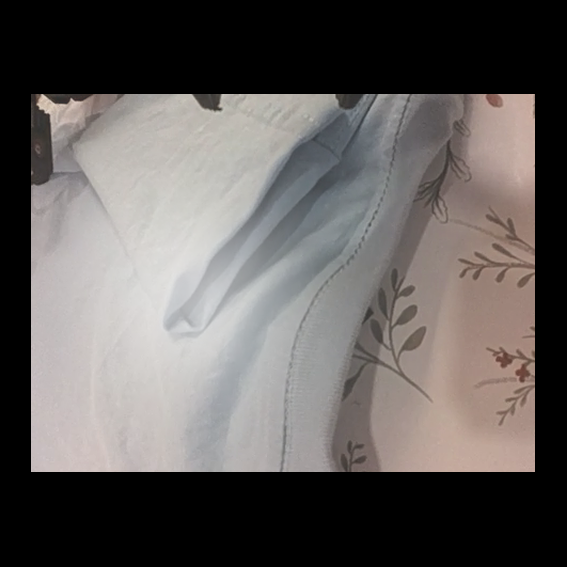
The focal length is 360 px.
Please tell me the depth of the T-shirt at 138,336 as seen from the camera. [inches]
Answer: 6.1 in.
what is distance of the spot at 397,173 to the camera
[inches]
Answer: 4.1 in.
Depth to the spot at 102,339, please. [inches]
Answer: 6.7 in.
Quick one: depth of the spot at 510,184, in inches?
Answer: 3.7 in.
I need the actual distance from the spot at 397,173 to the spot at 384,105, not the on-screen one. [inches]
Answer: 1.1 in.
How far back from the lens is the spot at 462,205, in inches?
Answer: 4.0 in.
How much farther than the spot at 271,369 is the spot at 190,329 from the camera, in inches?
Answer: 0.8 in.
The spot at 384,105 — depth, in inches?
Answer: 4.3 in.
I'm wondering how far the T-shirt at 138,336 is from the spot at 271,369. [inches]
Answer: 3.0 in.
